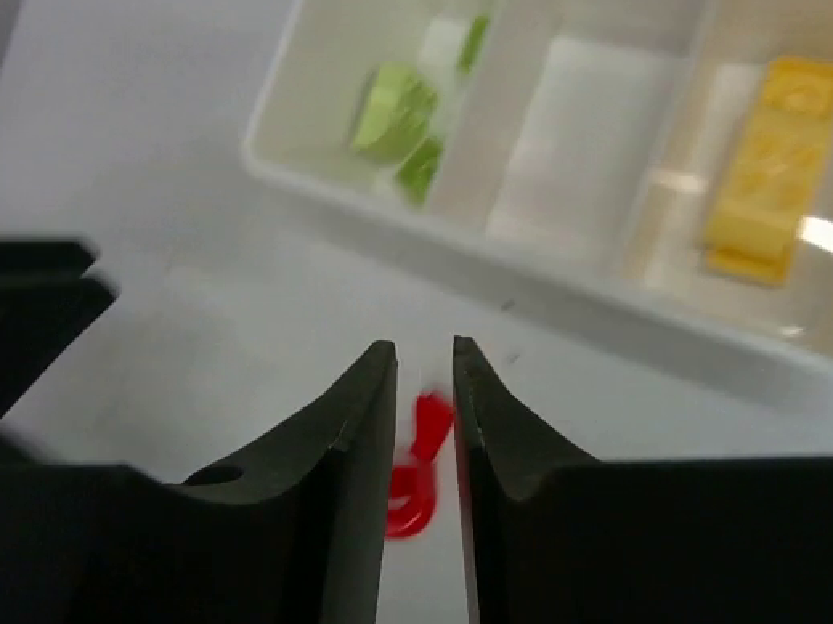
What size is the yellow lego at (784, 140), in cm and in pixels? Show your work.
True size ≈ 9.7 cm
Edge pixels: (738, 274), (811, 62)
Apparent size = sqrt((811 - 738)^2 + (274 - 62)^2) = 224 px
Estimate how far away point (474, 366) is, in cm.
12.2
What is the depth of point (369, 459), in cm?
9.6
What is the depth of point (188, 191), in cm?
43.9
